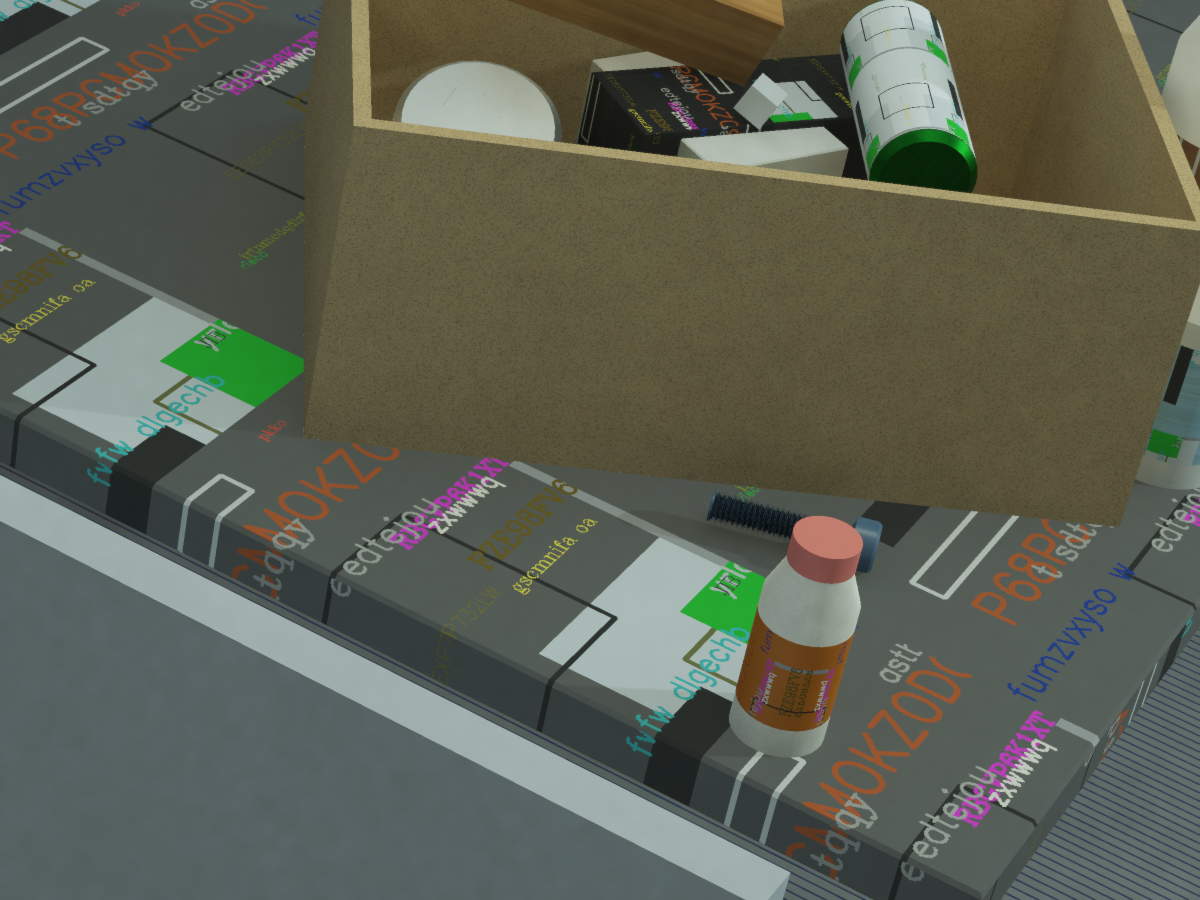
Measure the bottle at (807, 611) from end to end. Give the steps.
True size ≈ 11.0 cm
Endpoints: (768, 754), (833, 518)
Apparent size = sqrt((833 - 768)^2 + (754 - 518)^2) = 245 px
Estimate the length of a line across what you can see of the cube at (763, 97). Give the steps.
True size ≈ 2.2 cm
Endpoints: (746, 118), (775, 84)
Apparent size = sqrt((775 - 746)^2 + (118 - 84)^2) = 45 px
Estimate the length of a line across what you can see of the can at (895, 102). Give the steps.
True size ≈ 5.2 cm
Endpoints: (853, 112), (956, 89)
Apparent size = sqrt((956 - 853)^2 + (112 - 89)^2) = 106 px
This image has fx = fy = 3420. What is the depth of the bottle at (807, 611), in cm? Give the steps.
Distance from the camera = focal length * true size / apparent size = 3420 * 11.0 / 245 = 153.6 cm
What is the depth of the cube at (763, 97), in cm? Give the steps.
Distance from the camera = focal length * true size / apparent size = 3420 * 2.2 / 45 = 167.2 cm
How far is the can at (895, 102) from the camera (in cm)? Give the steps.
Distance from the camera = focal length * true size / apparent size = 3420 * 5.2 / 106 = 167.8 cm
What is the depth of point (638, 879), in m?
1.031
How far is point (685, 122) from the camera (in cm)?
170.7
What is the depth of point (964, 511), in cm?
165.5
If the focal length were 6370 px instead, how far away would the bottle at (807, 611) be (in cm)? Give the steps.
Distance from the camera = focal length * true size / apparent size = 6370 * 11.0 / 245 = 286.0 cm
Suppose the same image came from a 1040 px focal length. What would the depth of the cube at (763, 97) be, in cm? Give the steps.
Distance from the camera = focal length * true size / apparent size = 1040 * 2.2 / 45 = 50.8 cm
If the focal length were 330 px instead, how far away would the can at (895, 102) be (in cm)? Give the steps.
Distance from the camera = focal length * true size / apparent size = 330 * 5.2 / 106 = 16.2 cm
